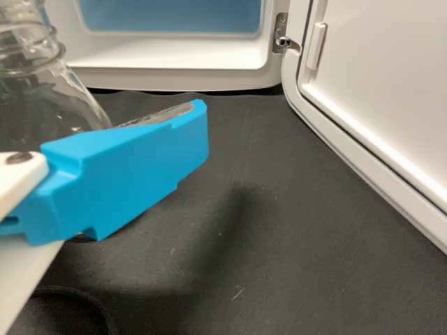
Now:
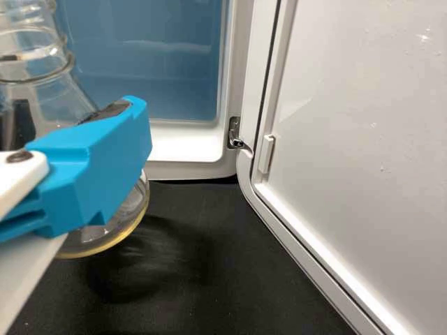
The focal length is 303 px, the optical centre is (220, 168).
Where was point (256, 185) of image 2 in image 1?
[303, 85]
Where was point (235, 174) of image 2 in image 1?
[279, 83]
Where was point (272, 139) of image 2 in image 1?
[323, 27]
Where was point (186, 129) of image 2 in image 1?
[226, 41]
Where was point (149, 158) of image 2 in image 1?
[191, 67]
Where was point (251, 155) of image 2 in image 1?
[298, 52]
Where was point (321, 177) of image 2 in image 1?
[380, 55]
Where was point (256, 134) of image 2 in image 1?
[306, 25]
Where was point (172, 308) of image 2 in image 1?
[221, 194]
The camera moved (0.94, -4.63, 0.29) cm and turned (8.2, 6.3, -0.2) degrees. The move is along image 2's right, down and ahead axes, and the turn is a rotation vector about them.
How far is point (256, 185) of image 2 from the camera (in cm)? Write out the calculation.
Match in image 1: (303, 85)
Lens distortion: small
Corrected for the turn = (303, 85) rotated by (-8.2, -6.3, 0.2) degrees = (266, 132)
Parallax in y = 132 - 185 = -53 px
Pixels from centre = 132 - 168 = -36 px
Depth = (focal length * move down - pixels from centre * move ahead) / parallax = (303 * (-4.63) - (-36) * 0.29) / (-53) = (-1402.89 - (-10.44)) / (-53) = -1392.45 / (-53) = 26.3 cm
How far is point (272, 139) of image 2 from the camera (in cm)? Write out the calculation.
Match in image 1: (323, 27)
Lens distortion: small
Corrected for the turn = (323, 27) rotated by (-8.2, -6.3, 0.2) degrees = (283, 80)
Parallax in y = 80 - 139 = -59 px
Pixels from centre = 80 - 168 = -88 px
Depth = (focal length * move down - pixels from centre * move ahead) / parallax = (303 * (-4.63) - (-88) * 0.29) / (-59) = (-1402.89 - (-25.52)) / (-59) = -1377.37 / (-59) = 23.3 cm
